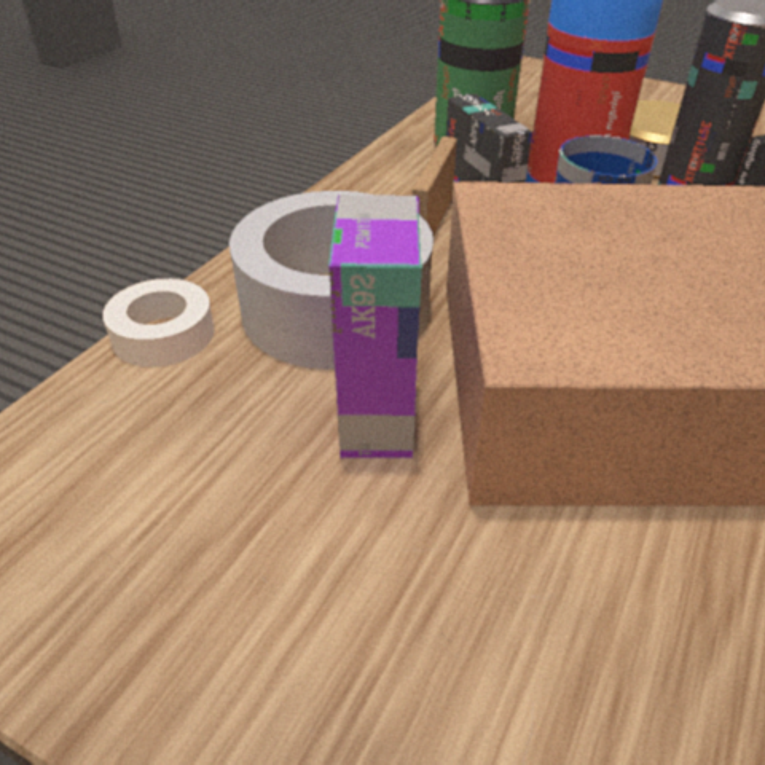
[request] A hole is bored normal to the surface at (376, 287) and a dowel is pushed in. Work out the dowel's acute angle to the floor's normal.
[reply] Approximately 90°.
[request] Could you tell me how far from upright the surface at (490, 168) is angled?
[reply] Approximately 0°.
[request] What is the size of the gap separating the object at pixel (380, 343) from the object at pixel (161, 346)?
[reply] Approximately 83 mm.
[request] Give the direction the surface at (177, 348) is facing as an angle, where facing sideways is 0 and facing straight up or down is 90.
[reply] Approximately 0°.
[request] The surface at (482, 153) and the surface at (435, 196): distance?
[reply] Approximately 65 mm.
